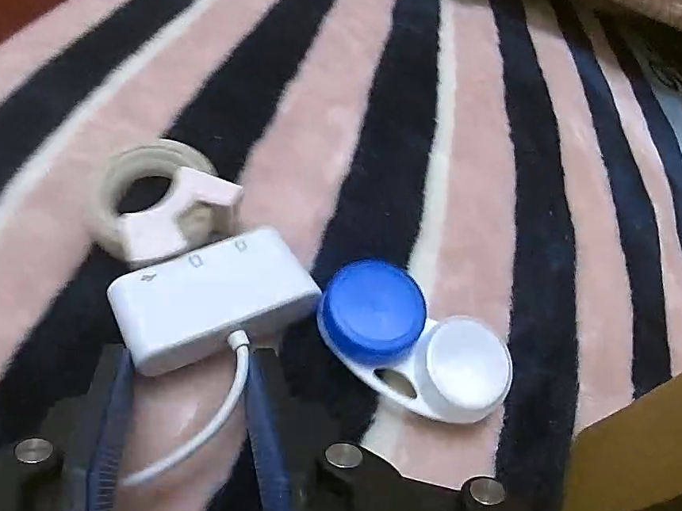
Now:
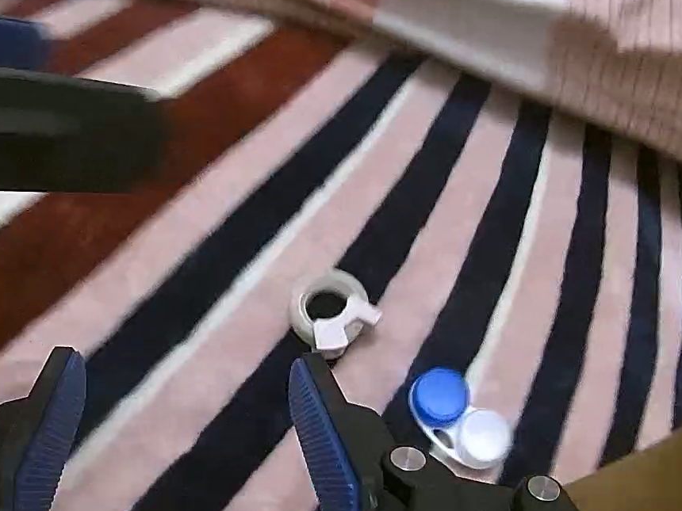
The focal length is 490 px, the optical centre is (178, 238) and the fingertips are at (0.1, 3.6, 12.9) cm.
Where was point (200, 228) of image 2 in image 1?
out of view
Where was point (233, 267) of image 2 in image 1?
[3, 170]
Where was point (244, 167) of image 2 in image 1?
[29, 49]
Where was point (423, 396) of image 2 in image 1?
[343, 316]
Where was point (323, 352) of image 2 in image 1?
[149, 265]
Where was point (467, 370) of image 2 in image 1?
[410, 262]
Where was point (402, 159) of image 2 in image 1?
[252, 14]
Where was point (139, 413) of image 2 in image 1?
out of view
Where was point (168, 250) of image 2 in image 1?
out of view
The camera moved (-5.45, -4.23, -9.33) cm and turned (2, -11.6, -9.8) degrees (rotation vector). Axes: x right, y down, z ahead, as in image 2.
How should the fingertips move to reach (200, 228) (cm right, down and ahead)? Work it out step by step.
Match in image 1: out of view, so can't triangulate
Depth by eye ≈ 28.8 cm
Right of the camera = (x − centre x) × depth ÷ focal length = (200 − 178) × 28.8 ÷ 490 = 1.3 cm
Down from the camera = (y − centre y) × depth ÷ focal length = (228 − 238) × 28.8 ÷ 490 = -0.6 cm
From the fingertips = (right, down, depth) − fingertips = (1.3, -0.6, 28.8) − (0.1, 3.6, 12.9) = (1.2, -4.2, 15.9) cm
Between the fingers? no
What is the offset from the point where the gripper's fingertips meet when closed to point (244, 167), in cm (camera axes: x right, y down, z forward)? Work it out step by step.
Match in image 1: (29, 49)
Lens distortion: too large to triangulate
Depth by eye ≈ 31.8 cm
Right of the camera = (x − centre x) × depth ÷ focal length = (244 − 178) × 31.8 ÷ 490 = 4.3 cm
Down from the camera = (y − centre y) × depth ÷ focal length = (167 − 238) × 31.8 ÷ 490 = -4.6 cm
From the fingertips = (right, down, depth) − fingertips = (4.3, -4.6, 31.8) − (0.1, 3.6, 12.9) = (4.2, -8.2, 18.9) cm
Between the fingers? no
